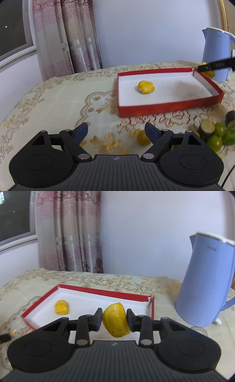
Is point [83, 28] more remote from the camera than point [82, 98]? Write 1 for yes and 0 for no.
1

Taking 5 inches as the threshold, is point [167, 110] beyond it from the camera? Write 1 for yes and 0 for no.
1

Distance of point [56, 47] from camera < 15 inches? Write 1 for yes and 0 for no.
0

